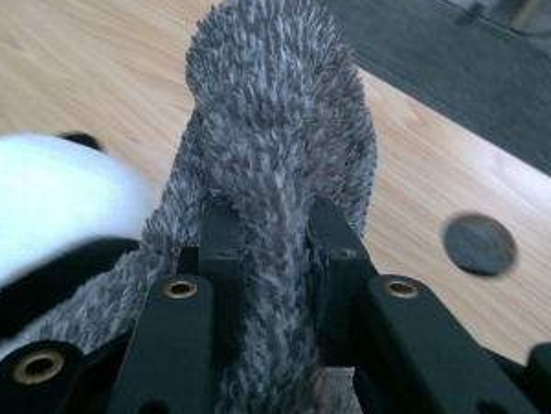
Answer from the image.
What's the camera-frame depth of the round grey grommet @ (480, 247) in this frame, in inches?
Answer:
About 11.7 inches
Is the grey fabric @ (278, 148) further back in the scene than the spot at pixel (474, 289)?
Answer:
No
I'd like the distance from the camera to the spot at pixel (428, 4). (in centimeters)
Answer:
About 140.2 centimeters
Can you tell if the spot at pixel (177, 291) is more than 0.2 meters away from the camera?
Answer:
No
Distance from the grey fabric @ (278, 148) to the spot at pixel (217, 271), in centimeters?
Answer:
About 3.4 centimeters
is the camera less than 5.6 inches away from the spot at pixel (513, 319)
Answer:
No
